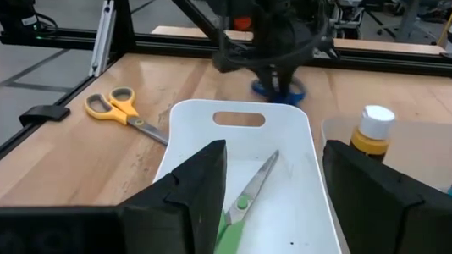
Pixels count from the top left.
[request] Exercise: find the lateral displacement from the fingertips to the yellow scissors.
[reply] 0.201 m to the left to line up with the yellow scissors.
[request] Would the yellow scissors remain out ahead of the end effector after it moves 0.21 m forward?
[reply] Yes.
